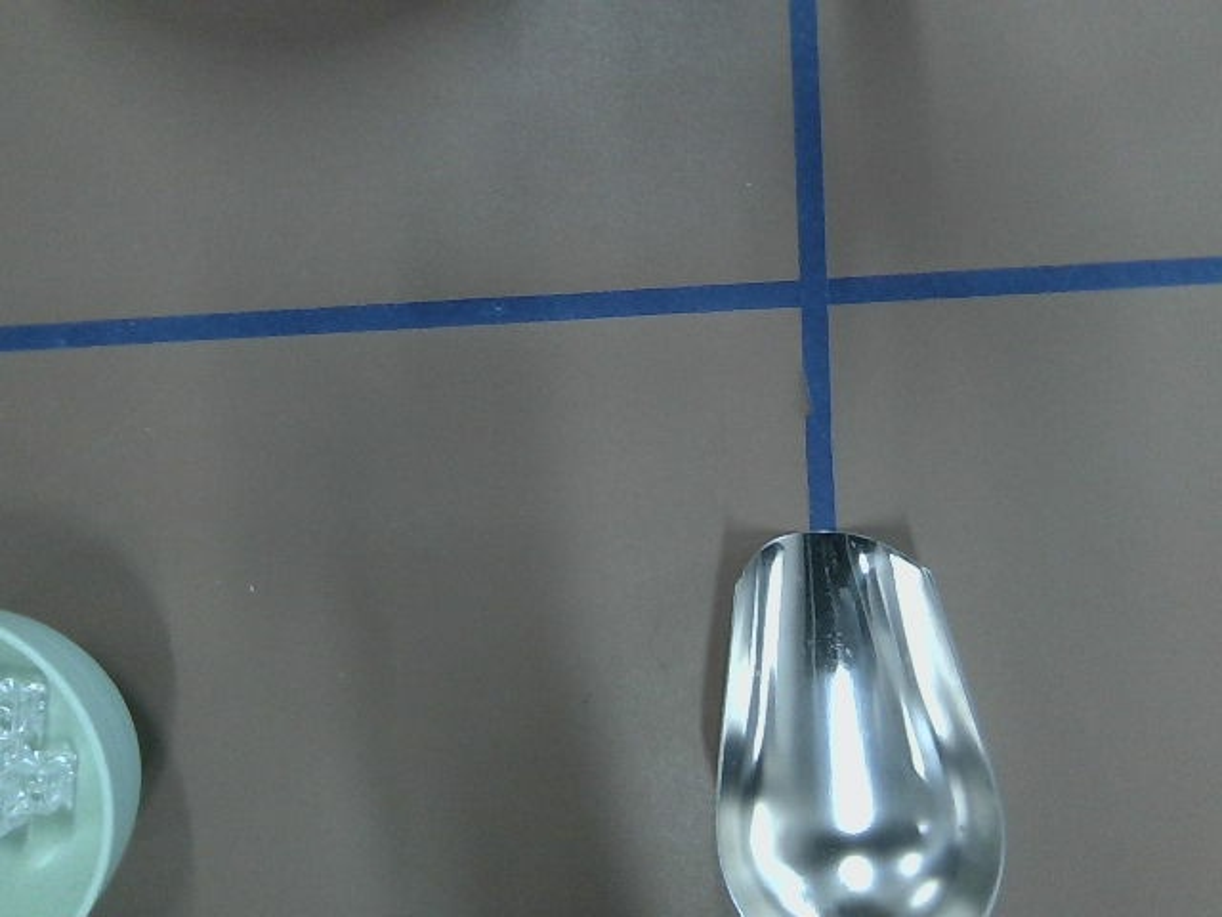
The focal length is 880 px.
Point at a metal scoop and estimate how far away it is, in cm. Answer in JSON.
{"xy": [860, 746], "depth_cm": 31.3}
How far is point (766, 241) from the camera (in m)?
0.330
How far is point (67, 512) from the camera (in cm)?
34.4
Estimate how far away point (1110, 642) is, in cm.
33.2
